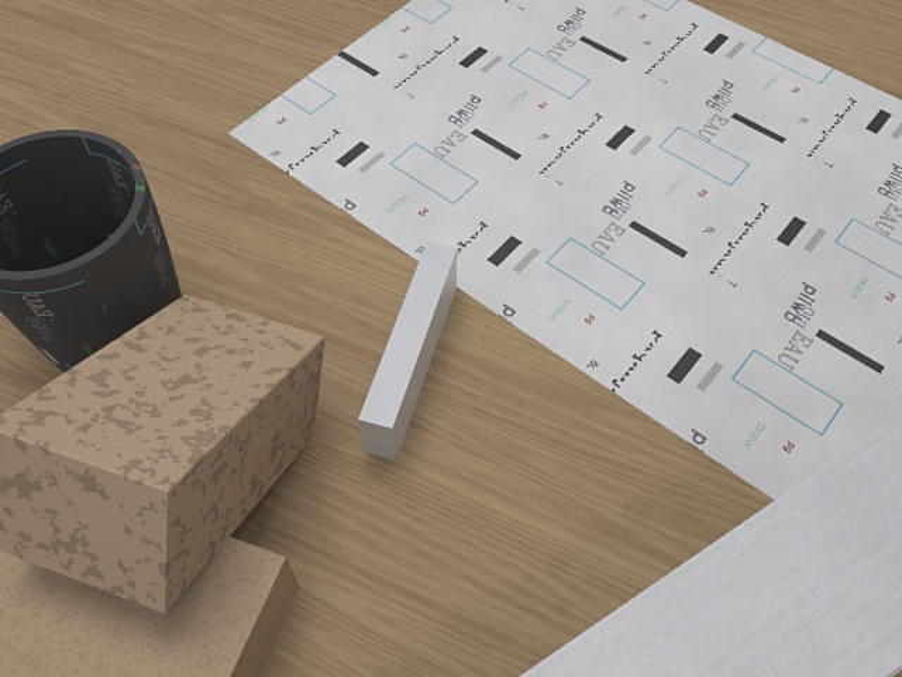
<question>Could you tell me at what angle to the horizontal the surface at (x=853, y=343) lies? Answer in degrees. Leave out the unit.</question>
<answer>0</answer>
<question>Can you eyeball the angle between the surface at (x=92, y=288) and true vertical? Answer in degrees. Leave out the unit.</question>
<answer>3</answer>
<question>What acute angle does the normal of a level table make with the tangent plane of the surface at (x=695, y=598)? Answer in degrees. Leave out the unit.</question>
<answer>90</answer>
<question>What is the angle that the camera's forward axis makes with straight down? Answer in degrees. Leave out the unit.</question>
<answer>33</answer>
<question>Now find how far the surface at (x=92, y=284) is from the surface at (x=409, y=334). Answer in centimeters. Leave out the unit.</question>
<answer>10.0</answer>
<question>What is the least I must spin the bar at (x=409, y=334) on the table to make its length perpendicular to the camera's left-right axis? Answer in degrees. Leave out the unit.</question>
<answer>15</answer>
